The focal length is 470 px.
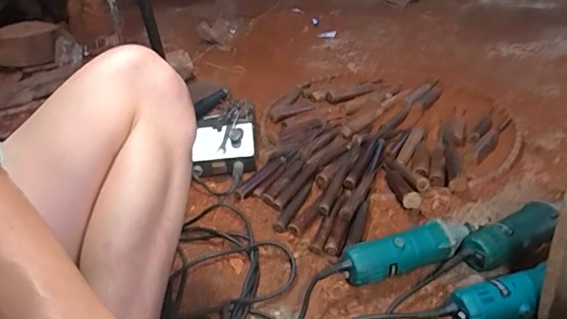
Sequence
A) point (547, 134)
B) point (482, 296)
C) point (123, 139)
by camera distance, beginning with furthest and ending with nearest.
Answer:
point (547, 134), point (482, 296), point (123, 139)

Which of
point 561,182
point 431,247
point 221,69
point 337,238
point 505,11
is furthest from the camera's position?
point 505,11

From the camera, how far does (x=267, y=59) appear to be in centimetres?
133.1

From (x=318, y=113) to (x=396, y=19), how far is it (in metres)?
0.757

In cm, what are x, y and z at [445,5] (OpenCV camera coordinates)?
(61.7, -58.9, 180.2)

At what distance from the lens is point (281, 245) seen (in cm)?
67.6

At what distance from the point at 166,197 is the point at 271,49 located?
0.994 meters

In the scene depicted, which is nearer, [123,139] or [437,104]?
[123,139]

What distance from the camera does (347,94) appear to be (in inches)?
42.35

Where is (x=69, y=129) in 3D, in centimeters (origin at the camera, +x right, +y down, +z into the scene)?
(-20.4, -2.9, 45.0)

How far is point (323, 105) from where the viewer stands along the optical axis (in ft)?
3.339

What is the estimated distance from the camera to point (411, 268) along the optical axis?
63.3 cm

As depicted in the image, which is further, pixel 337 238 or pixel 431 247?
pixel 337 238

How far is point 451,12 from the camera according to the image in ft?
5.815

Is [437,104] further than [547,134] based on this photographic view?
Yes

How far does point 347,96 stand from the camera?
106.7 centimetres

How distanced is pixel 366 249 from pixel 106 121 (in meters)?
0.351

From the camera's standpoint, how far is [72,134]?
45.0 centimetres

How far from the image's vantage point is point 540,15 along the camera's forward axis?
1.482 metres

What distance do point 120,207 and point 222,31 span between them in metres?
1.139

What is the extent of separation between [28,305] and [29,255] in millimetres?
36

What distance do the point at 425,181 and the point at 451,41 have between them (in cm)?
77.7

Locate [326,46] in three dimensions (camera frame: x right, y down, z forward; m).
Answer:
(0.125, -0.329, 1.374)
